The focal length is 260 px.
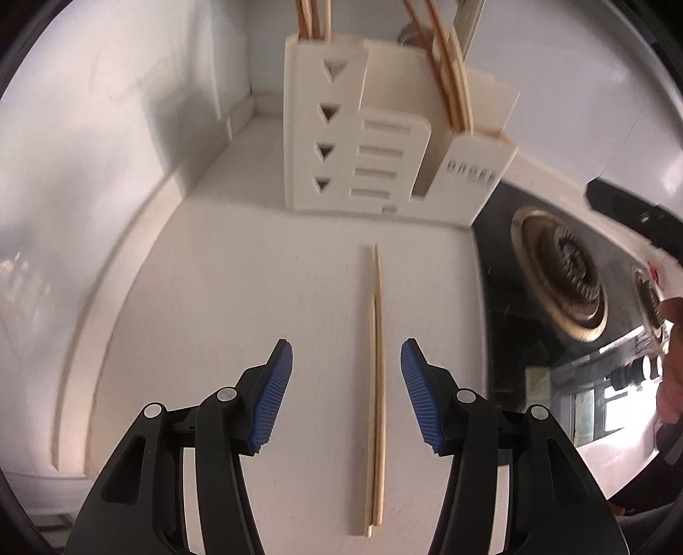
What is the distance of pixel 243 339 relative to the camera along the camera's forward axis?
18.9cm

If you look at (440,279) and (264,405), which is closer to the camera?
(264,405)

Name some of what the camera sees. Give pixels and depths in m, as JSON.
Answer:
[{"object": "cream utensil holder", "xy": [384, 167], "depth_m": 0.203}, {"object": "white tabletop", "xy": [239, 299], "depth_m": 0.204}]

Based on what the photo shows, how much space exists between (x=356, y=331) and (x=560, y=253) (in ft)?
0.98

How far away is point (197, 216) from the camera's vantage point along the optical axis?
0.787 feet

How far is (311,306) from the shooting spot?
0.21m

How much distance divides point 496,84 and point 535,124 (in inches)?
9.51

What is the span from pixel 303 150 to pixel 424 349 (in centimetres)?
18.8

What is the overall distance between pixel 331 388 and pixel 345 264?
108mm

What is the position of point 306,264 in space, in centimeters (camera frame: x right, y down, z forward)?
(-3.7, -1.7, 22.9)

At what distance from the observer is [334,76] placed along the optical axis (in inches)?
5.34

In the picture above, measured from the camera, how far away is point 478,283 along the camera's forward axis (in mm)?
244

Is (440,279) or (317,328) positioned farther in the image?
(440,279)

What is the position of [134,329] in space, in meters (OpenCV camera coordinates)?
(-0.190, 0.042, 0.173)

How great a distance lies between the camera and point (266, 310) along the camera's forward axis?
8.00 inches

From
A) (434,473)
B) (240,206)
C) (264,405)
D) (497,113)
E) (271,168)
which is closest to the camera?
(264,405)

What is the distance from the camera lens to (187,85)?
173 millimetres

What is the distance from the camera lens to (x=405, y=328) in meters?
0.21
